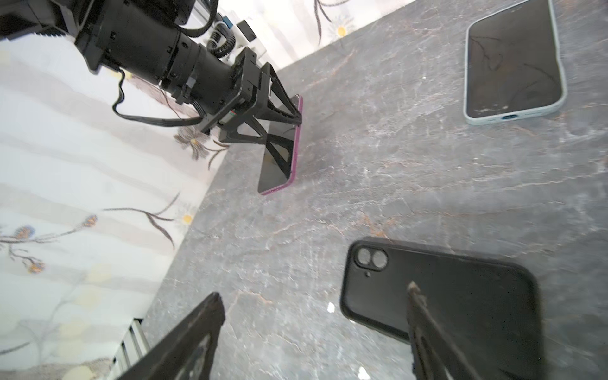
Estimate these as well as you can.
To be horizontally centred in the photo, the pale-rimmed phone at [513, 62] would need to move left.
The vertical direction in the picture that takes the pale-rimmed phone at [513, 62] to the black case at [437, 296] is down.
On the horizontal axis of the image, the black case at [437, 296] is positioned relative to the gripper on the right.
